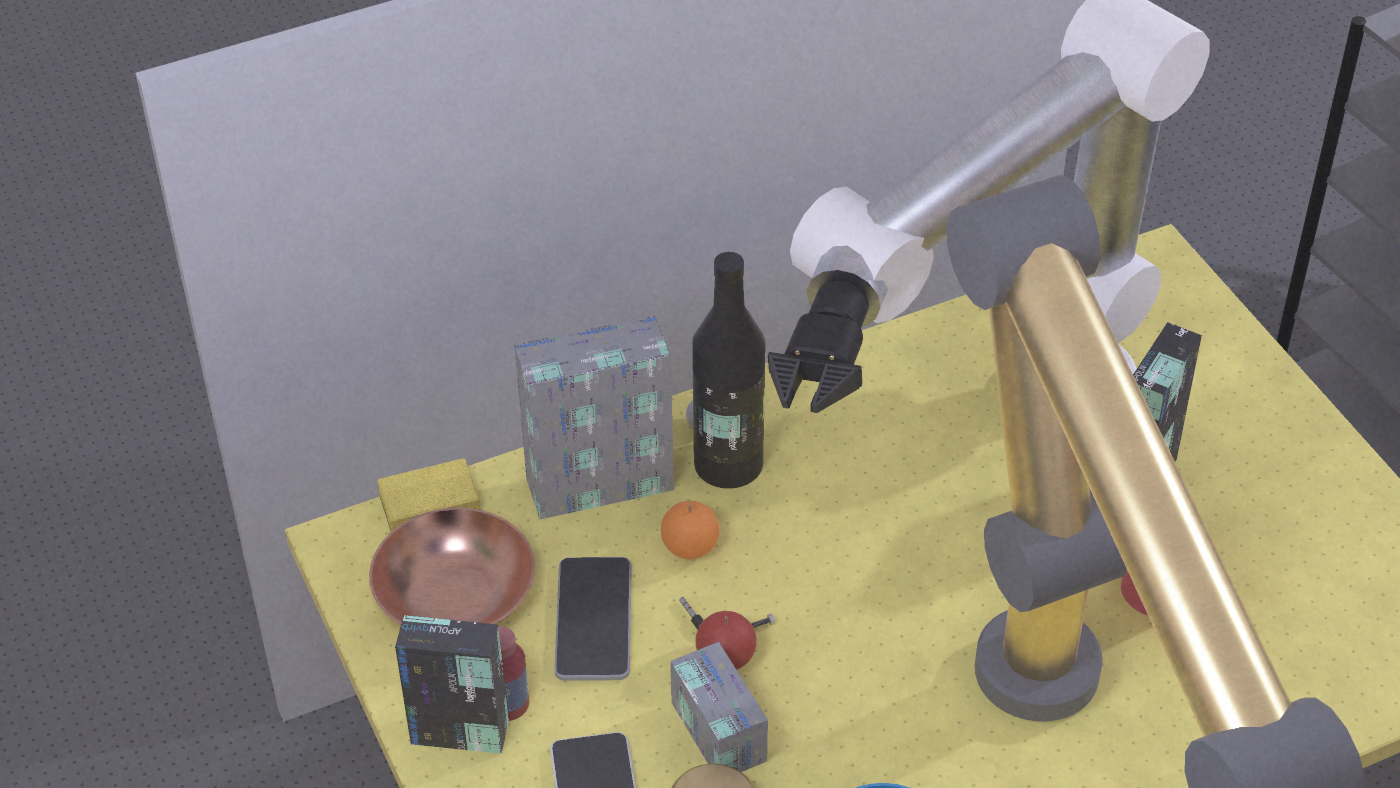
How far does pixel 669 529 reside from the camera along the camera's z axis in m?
2.522

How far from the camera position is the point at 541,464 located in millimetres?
2531

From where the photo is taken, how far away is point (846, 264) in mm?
2374

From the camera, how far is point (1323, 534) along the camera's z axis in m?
2.571

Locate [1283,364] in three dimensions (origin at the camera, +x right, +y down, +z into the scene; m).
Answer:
(0.661, -0.033, 2.744)

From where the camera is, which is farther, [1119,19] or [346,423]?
[346,423]

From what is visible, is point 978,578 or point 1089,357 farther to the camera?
point 978,578

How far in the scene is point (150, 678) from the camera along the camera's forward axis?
10.685ft

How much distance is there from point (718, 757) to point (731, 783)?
0.029 meters

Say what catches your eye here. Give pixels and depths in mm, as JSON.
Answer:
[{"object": "bowl", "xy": [452, 567], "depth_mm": 2543}, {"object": "plug", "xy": [691, 612], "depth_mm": 2493}]

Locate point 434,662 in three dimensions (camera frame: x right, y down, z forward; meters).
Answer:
(-0.251, 0.254, 2.288)

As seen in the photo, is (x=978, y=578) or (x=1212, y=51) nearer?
(x=978, y=578)

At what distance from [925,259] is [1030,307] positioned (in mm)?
335

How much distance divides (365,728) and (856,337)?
115.8cm

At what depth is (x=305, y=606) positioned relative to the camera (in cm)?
306.9

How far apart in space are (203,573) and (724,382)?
1.166 m

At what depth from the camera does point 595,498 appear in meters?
2.593

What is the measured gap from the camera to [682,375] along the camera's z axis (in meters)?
3.088
